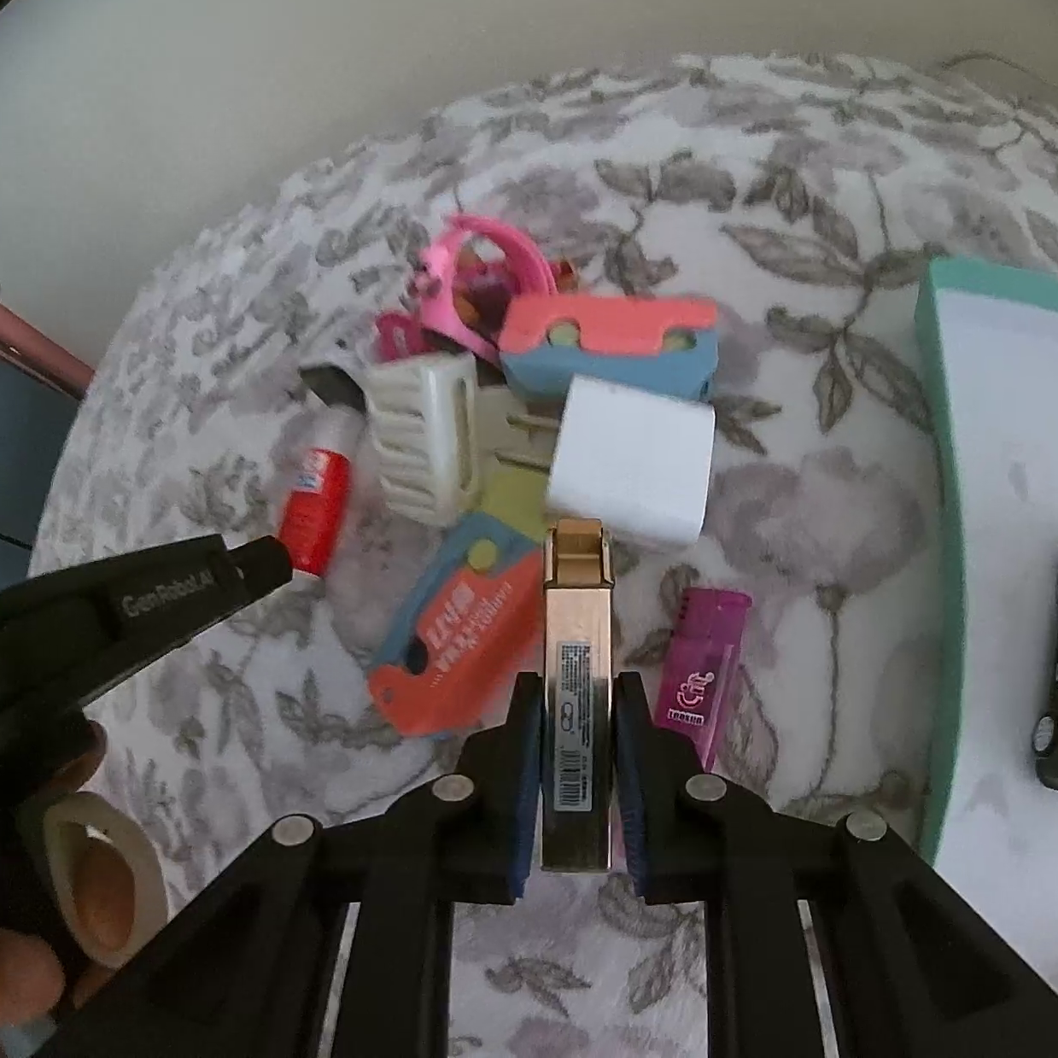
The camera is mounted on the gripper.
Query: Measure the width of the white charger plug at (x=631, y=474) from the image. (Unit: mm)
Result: Approx. 42mm
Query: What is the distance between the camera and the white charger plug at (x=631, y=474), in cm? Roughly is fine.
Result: Approx. 13cm
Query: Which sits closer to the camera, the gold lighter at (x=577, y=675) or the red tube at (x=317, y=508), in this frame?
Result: The gold lighter
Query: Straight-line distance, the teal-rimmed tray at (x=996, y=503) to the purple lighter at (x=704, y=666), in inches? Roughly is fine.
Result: Approx. 4in
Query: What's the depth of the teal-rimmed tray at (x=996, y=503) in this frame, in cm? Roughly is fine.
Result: Approx. 12cm
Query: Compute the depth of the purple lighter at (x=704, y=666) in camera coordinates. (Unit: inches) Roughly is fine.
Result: Approx. 5in
